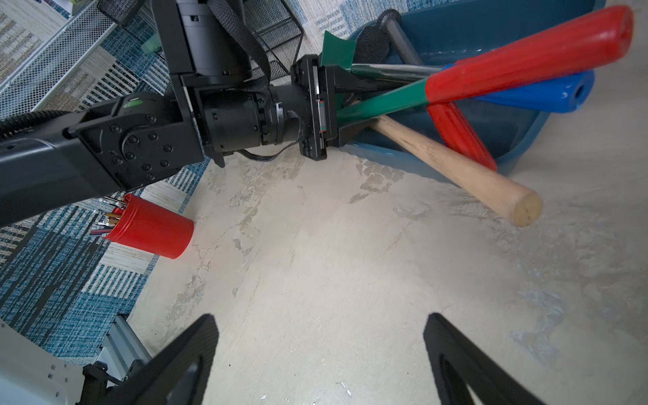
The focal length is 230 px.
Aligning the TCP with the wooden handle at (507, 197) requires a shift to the right.
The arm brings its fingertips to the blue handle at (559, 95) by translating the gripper 15 cm right, 8 cm up and 10 cm forward.
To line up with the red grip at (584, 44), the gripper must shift right.
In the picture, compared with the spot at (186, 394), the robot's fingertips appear higher.
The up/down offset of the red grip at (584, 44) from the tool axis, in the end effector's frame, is 10 cm up.
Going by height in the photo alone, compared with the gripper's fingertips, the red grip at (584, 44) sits higher.
